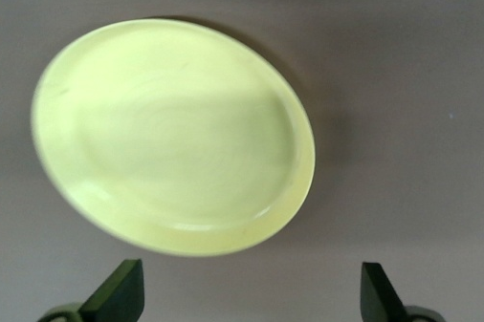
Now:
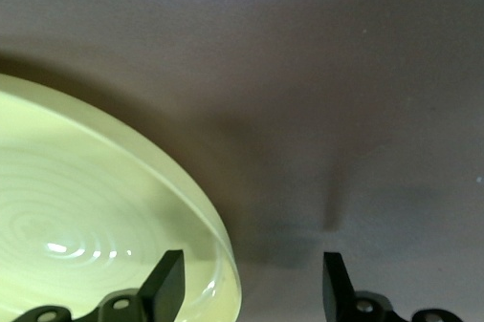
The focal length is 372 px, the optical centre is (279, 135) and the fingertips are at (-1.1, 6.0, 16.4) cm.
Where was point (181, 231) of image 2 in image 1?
[272, 134]
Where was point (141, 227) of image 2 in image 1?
[243, 130]
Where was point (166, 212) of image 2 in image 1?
[265, 112]
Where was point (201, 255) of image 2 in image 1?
[281, 159]
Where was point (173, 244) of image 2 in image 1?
[263, 146]
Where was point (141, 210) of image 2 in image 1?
[246, 114]
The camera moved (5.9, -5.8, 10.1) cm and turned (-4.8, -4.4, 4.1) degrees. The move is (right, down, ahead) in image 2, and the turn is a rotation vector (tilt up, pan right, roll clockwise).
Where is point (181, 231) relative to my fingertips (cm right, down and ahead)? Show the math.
Match in image 1: (272, 134)
Lens distortion: small
Corrected for the turn = (272, 134) rotated by (4.8, 4.4, -4.1) degrees = (299, 102)
Disparity in y = 102 − 231 = -129 px
Pixels from centre = 102 − 135 = -33 px
Depth = (focal length × move down − pixels from centre × move ahead) / disparity = (372 × (-5.8) − (-33) × 10.1) / (-129) = (-2157.6 − (-333.3)) / (-129) = -1824.3 / (-129) = 14.1 cm
Right of the camera = (x − centre x) × depth / focal length = (181 − 279) × 14.1 / 372 = -3.7 cm
Down from the camera = (y − centre y) × depth / focal length = (231 − 135) × 14.1 / 372 = 3.6 cm
From the fingertips = (right, down, depth) − fingertips = (-3.7, 3.6, 14.1) − (-1.1, 6.0, 16.4) = (-2.6, -2.4, -2.3) cm
Between the fingers? no
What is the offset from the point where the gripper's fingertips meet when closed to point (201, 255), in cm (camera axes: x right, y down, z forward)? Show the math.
Match in image 1: (281, 159)
Lens distortion: small
Corrected for the turn = (281, 159) rotated by (4.8, 4.4, -4.1) degrees = (310, 127)
Disparity in y = 127 − 255 = -128 px
Pixels from centre = 127 − 135 = -8 px
Depth = (focal length × move down − pixels from centre × move ahead) / disparity = (372 × (-5.8) − (-8) × 10.1) / (-128) = (-2157.6 − (-80.8)) / (-128) = -2076.8 / (-128) = 16.2 cm
Right of the camera = (x − centre x) × depth / focal length = (201 − 279) × 16.2 / 372 = -3.4 cm
Down from the camera = (y − centre y) × depth / focal length = (255 − 135) × 16.2 / 372 = 5.2 cm
From the fingertips = (right, down, depth) − fingertips = (-3.4, 5.2, 16.2) − (-1.1, 6.0, 16.4) = (-2.3, -0.8, -0.2) cm
Between the fingers? maybe
